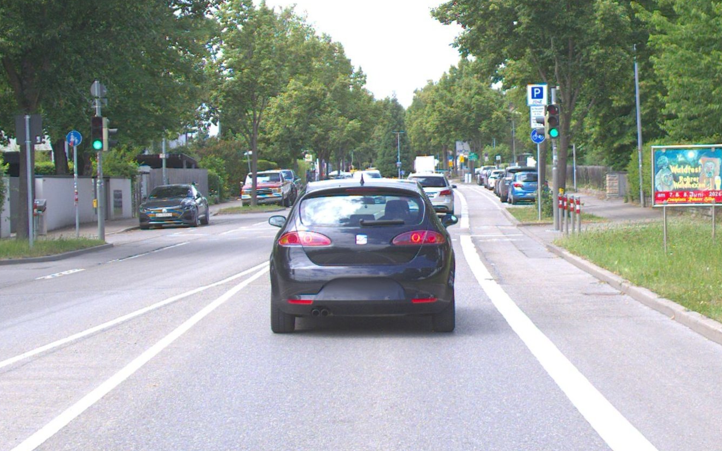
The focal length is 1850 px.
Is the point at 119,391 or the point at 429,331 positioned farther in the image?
the point at 429,331

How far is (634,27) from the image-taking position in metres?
51.5

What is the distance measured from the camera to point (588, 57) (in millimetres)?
54151

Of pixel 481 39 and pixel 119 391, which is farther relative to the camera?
pixel 481 39

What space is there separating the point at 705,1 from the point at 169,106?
25064 mm

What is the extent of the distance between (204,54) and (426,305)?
2125 inches

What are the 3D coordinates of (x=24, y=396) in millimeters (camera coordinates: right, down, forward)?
(-2216, 1123, 12266)

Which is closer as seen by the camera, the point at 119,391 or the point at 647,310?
the point at 119,391

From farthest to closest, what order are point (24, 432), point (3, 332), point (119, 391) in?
point (3, 332) → point (119, 391) → point (24, 432)

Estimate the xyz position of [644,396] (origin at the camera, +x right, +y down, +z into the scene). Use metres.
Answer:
(1.91, 1.15, 12.44)

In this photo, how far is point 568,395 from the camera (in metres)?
12.4

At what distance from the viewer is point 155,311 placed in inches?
784

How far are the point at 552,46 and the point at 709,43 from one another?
9.72m

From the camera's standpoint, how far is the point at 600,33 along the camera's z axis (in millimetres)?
52280

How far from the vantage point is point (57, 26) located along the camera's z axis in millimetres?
37687

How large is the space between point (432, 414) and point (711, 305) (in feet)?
26.9

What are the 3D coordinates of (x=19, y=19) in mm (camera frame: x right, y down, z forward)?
(-6693, -4021, 36387)

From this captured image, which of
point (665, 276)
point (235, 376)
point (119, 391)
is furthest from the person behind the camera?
point (665, 276)

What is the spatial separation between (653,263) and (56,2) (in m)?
16.5

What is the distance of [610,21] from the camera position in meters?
52.4

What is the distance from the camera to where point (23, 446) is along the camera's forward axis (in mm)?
10072

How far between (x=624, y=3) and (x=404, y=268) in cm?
3610

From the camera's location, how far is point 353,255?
16.2 m
